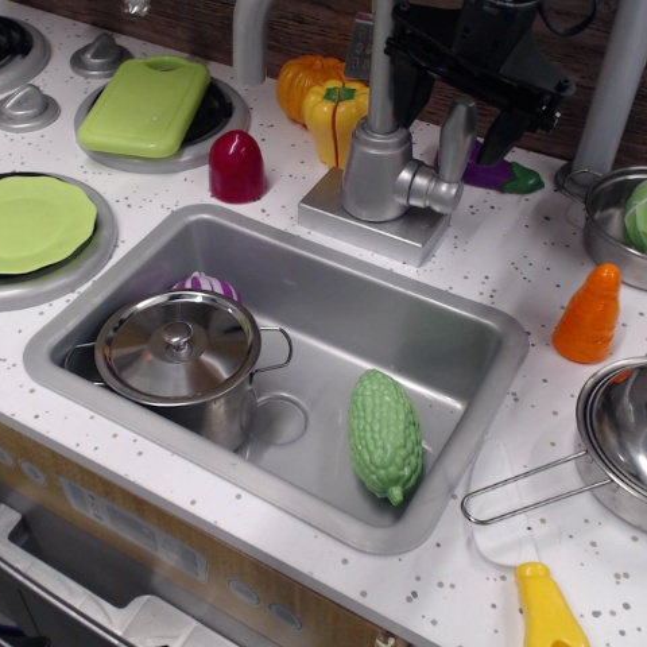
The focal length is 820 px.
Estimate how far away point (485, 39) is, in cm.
40.4
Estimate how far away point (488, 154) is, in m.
0.461
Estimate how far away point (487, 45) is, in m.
0.406
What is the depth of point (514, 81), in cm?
41.7
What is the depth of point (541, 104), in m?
0.433
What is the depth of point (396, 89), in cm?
46.0
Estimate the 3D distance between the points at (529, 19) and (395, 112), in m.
0.089
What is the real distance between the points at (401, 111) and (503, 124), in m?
0.064
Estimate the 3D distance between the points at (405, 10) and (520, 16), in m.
0.069
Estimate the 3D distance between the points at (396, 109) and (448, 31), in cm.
5.7
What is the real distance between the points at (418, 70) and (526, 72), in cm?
5.8
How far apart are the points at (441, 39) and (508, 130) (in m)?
0.060
